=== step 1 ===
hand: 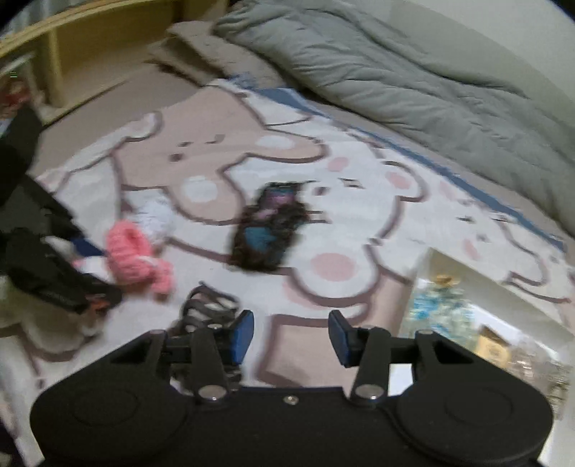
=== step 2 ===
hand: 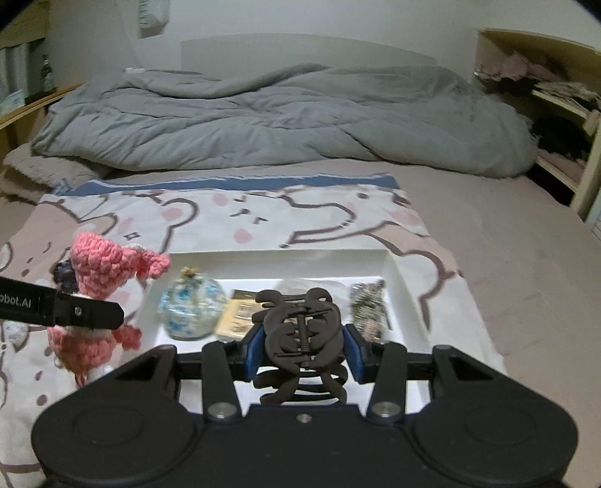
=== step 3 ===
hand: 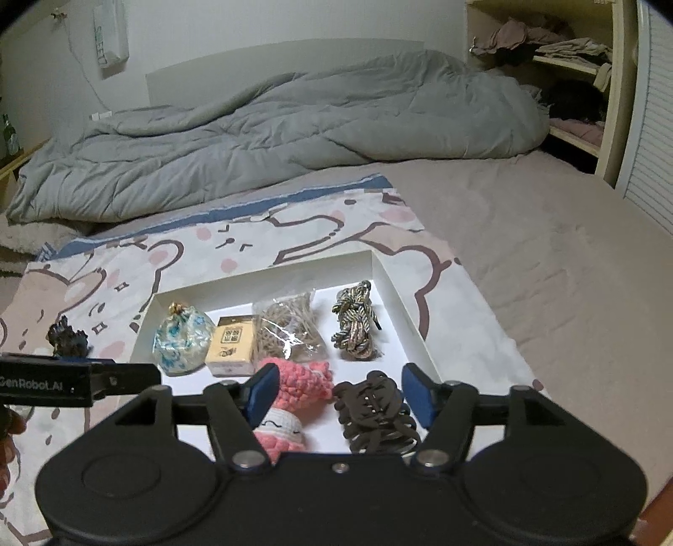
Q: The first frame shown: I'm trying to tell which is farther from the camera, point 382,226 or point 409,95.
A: point 409,95
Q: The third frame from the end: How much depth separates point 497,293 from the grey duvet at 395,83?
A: about 32.2 cm
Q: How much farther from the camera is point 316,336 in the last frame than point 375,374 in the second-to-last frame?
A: 24.3 cm
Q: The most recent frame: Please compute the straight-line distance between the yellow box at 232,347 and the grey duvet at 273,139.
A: about 64.1 cm
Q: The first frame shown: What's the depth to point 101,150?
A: about 36.7 cm
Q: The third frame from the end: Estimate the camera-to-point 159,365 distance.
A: about 6.5 cm
